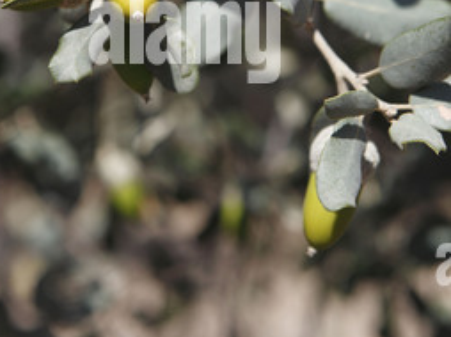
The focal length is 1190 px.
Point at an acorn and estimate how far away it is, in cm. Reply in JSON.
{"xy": [313, 206], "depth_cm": 29.0}
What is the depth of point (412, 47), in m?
0.30
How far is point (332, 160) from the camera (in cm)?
28.2
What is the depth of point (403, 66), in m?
0.31
